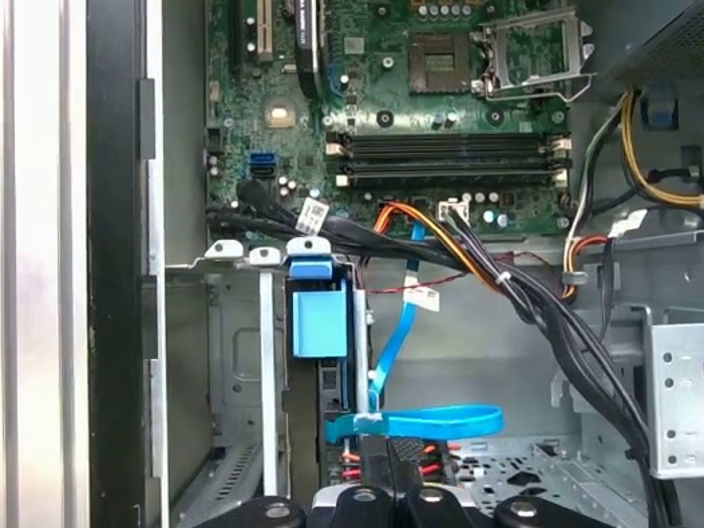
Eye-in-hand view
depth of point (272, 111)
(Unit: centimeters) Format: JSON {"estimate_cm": 35.6}
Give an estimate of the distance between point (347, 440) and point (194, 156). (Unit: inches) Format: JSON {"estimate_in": 7.9}
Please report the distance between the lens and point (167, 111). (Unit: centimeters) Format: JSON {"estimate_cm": 27.6}
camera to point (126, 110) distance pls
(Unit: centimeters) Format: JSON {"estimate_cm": 19.8}
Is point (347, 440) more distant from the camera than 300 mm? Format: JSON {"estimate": false}
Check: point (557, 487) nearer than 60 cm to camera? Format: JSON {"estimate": true}
